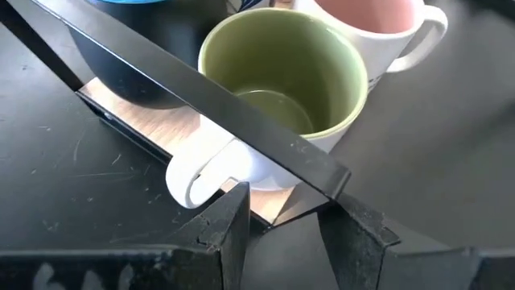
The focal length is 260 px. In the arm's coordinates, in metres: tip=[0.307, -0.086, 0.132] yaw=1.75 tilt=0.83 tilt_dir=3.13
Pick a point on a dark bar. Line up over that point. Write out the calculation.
Dark bar: pixel (202, 89)
Spot straight below the gripper: (283, 193)
Gap right in the image ~ -0.035 m
Gap up in the image ~ 0.024 m
Image right, in the arm's axes = (cos(yaw), sin(yaw)) = (cos(1.75), sin(1.75)) = (-0.178, 0.984)
Image up, in the arm's axes = (-sin(yaw), cos(yaw)) = (-0.984, -0.178)
Move = gap right * image right + gap up * image up = -0.035 * (-0.178, 0.984) + 0.024 * (-0.984, -0.178) = (-0.017, -0.039) m
New position = tip + move = (0.307, -0.086) + (-0.017, -0.039) = (0.290, -0.125) m
Distance to move = sqrt((-0.017)**2 + (-0.039)**2) = 0.043 m
Lined up before the move (within 0.02 m)? 0.043 >= 0.02, so no
